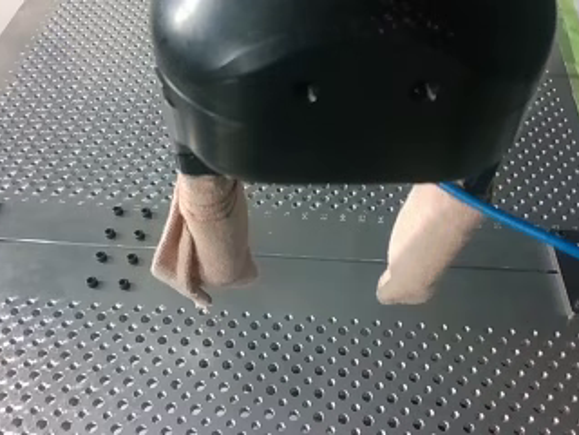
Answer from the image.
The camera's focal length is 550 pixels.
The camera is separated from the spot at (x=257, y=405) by 448 mm.
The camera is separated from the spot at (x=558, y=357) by 465 mm.
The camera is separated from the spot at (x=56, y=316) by 504 mm.
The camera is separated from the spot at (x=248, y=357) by 476 mm.
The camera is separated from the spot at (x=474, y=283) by 508 mm.
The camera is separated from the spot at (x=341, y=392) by 460 mm.
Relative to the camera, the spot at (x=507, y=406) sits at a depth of 437 mm.
